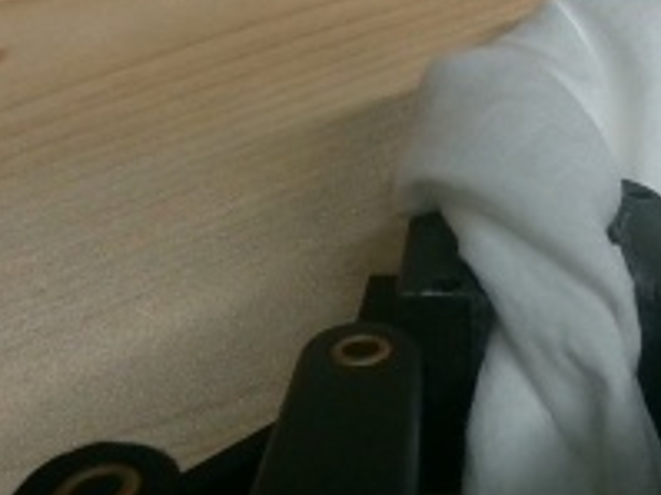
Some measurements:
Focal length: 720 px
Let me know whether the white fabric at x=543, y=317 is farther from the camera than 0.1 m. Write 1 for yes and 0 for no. 0
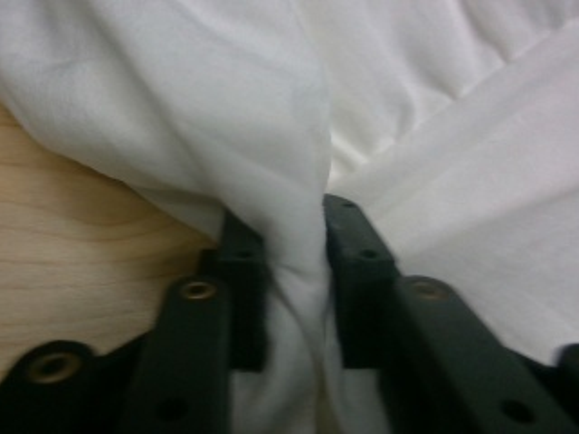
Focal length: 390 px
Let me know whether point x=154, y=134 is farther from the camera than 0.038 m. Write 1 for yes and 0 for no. 1
